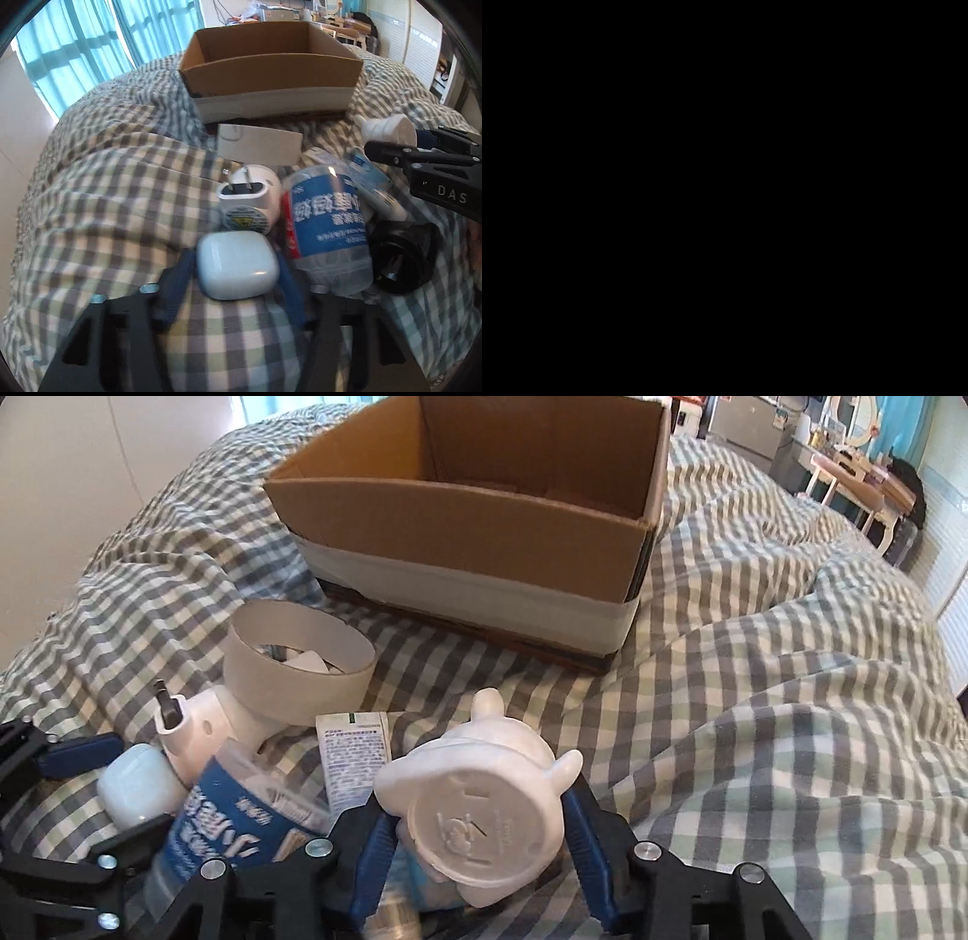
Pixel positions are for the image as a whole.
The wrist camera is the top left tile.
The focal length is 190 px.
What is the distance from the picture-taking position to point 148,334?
4.7 cm

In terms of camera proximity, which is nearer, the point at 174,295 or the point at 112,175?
the point at 174,295

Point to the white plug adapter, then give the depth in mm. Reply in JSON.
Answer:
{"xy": [250, 199], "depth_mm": 114}

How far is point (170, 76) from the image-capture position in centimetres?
35.0

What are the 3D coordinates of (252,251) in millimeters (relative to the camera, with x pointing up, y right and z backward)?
(-25, 10, -100)

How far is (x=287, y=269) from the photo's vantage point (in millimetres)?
91

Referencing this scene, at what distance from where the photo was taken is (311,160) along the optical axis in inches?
6.05

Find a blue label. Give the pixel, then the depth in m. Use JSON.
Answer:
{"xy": [325, 229], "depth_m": 0.102}

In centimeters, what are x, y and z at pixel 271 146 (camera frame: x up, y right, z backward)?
(4.7, 2.9, -14.0)

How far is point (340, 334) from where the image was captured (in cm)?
4.4

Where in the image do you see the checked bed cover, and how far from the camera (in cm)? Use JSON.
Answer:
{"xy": [115, 205], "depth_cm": 10.3}

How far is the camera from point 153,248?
0.100 metres

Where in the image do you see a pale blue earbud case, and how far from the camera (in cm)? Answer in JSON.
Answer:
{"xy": [238, 266], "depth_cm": 9.3}

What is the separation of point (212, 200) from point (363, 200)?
5.41 inches

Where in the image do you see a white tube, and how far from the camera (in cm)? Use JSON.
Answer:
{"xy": [372, 186], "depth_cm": 14.2}

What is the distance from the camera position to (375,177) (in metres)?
0.144

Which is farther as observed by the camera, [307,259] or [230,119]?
[230,119]

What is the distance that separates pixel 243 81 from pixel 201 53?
6.91 inches

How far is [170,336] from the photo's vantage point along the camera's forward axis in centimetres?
6.5

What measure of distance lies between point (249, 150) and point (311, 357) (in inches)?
5.49

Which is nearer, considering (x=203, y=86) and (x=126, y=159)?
(x=126, y=159)

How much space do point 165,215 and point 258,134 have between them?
92mm
